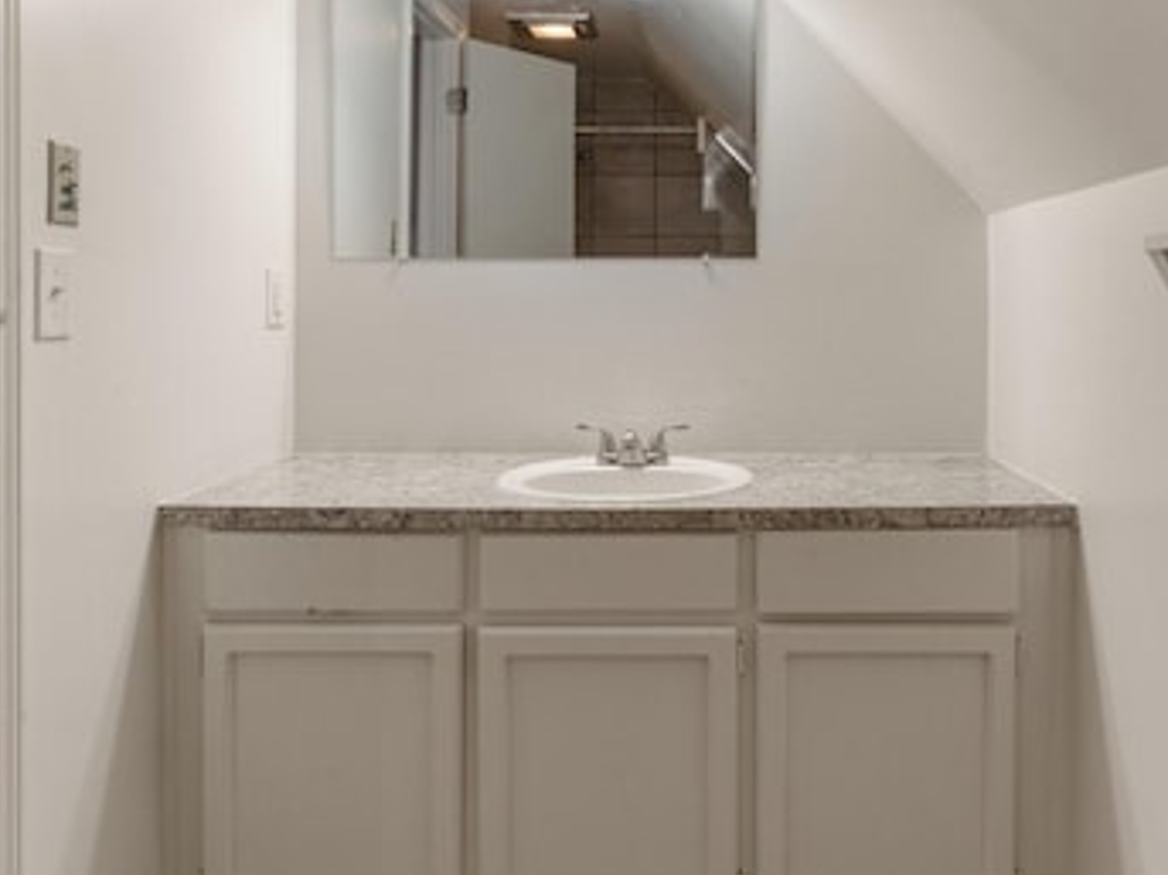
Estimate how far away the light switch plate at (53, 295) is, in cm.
140.1
